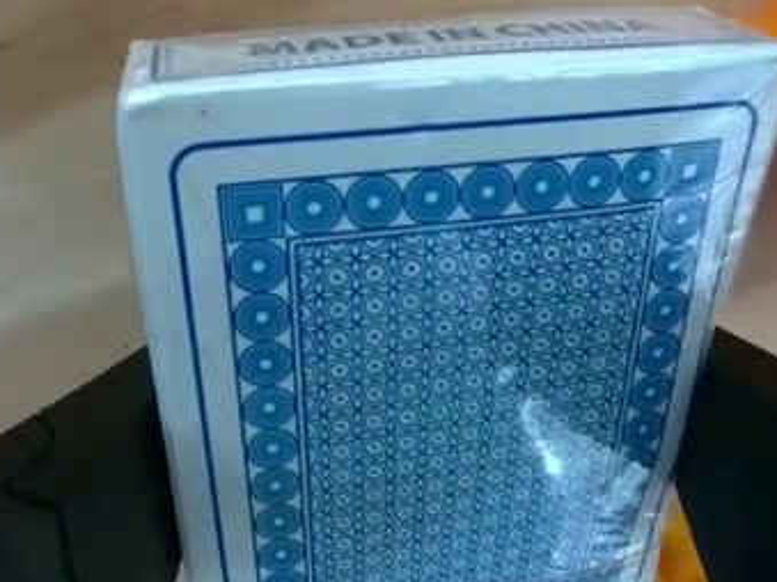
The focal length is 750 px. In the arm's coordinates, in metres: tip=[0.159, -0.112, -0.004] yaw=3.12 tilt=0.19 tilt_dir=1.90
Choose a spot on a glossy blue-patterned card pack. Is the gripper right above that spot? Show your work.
Glossy blue-patterned card pack: at (443, 198)
Where the gripper would land: (423, 347)
Offset right in the picture ≈ -0.003 m
Offset up in the picture ≈ 0.038 m
Picture right, in the arm's axes = (cos(yaw), sin(yaw)) = (cos(3.12), sin(3.12)) = (-1.000, 0.022)
Picture up, in the arm's axes = (-sin(yaw), cos(yaw)) = (-0.022, -1.000)
Move = offset right · picture right + offset up · picture up = -0.003 · (-1.000, 0.022) + 0.038 · (-0.022, -1.000) = (0.002, -0.038) m
New position = tip + move = (0.159, -0.112) + (0.002, -0.038) = (0.161, -0.150) m
Distance to move = √(0.002² + (-0.038)²) = 0.038 m
Lined up (within 0.02 m)? 0.038 ≥ 0.02, so no
